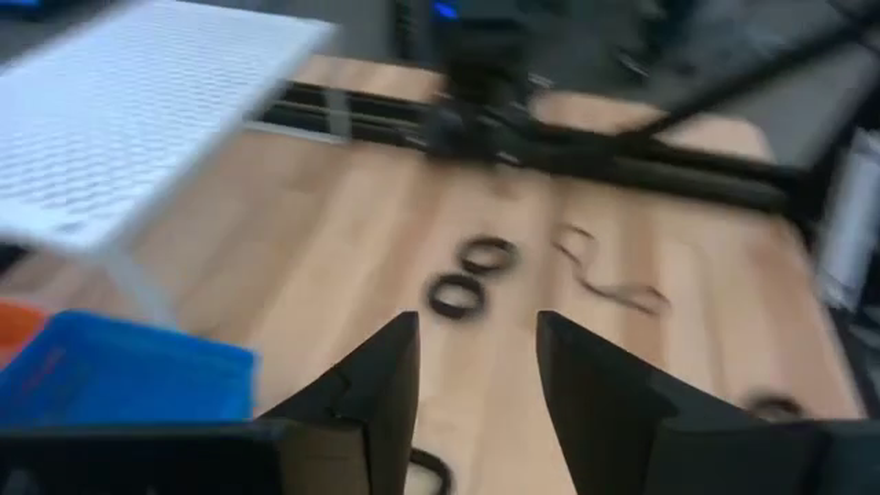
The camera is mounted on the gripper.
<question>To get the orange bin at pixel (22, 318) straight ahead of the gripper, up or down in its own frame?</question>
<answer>Go down.</answer>
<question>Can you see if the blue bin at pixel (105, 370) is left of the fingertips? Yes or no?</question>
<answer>Yes.</answer>
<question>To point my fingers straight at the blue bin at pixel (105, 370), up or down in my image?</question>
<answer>Down, in the camera frame.</answer>
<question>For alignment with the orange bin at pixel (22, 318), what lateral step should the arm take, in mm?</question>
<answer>Probably 314 millimeters to the left.</answer>
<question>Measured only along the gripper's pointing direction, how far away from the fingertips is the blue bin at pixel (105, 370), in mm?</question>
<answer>Around 189 millimeters to go.</answer>
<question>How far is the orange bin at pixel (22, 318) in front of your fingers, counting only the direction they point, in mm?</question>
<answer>185 millimeters ahead.</answer>
